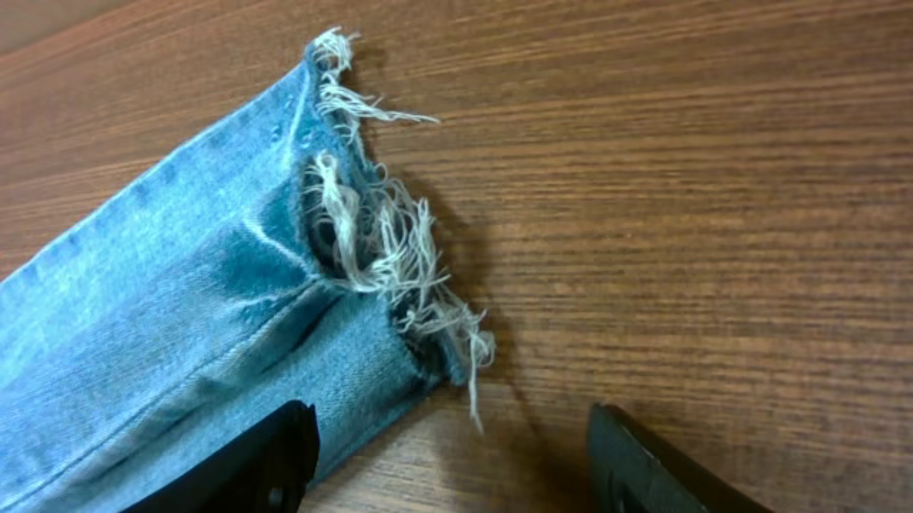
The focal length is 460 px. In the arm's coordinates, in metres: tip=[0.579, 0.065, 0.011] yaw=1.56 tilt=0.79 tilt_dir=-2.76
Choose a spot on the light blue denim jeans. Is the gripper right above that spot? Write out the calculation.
Light blue denim jeans: at (238, 294)
Going straight down, the gripper lands at: (483, 419)
Gap right in the picture ~ -0.069 m
Gap up in the picture ~ 0.033 m
Picture right, in the arm's axes = (cos(yaw), sin(yaw)) = (cos(1.56), sin(1.56)) = (0.011, 1.000)
Picture up, in the arm's axes = (-sin(yaw), cos(yaw)) = (-1.000, 0.011)
Move = gap right * picture right + gap up * picture up = -0.069 * (0.011, 1.000) + 0.033 * (-1.000, 0.011) = (-0.034, -0.069) m
New position = tip + move = (0.579, 0.065) + (-0.034, -0.069) = (0.545, -0.004) m
Length of the move = sqrt((-0.034)**2 + (-0.069)**2) = 0.077 m
Lined up (within 0.02 m)? 0.077 >= 0.02, so no
